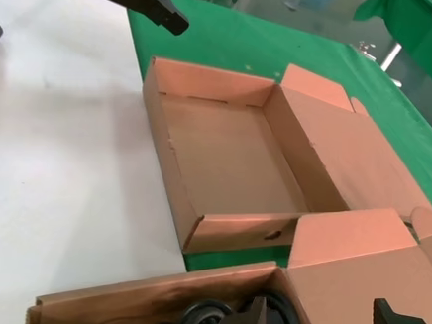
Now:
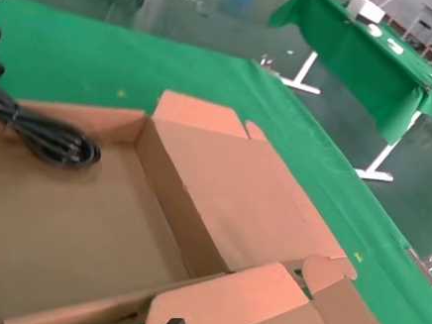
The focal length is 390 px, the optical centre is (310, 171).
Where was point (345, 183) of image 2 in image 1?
out of view
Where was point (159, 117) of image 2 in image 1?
[285, 85]
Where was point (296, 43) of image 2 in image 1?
[379, 36]
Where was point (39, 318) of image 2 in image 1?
[221, 219]
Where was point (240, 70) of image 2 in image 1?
[341, 53]
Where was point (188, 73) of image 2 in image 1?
[298, 54]
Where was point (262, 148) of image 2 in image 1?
[366, 120]
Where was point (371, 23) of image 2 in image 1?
out of view
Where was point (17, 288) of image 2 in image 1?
[192, 205]
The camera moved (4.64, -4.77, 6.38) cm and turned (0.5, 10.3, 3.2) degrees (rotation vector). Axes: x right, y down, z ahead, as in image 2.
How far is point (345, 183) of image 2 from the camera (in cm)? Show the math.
In image 1: out of view, so can't triangulate
Depth by eye ≈ 72.6 cm
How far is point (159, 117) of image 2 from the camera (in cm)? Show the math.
In image 1: (285, 85)
Lens distortion: small
With the camera's turn undone = (285, 85) rotated by (-0.5, -10.3, -3.2) degrees = (208, 90)
Parallax in x = 208 − 159 = 49 px
Pixels from centre = 208 − 310 = -102 px
Depth = (focal length × move right − pixels from centre × move ahead) ÷ parallax = (390 × 4.64 − (-102) × 6.38) ÷ 49 = (1809.6 − (-650.76)) ÷ 49 = 2460.36 ÷ 49 = 50.2 cm
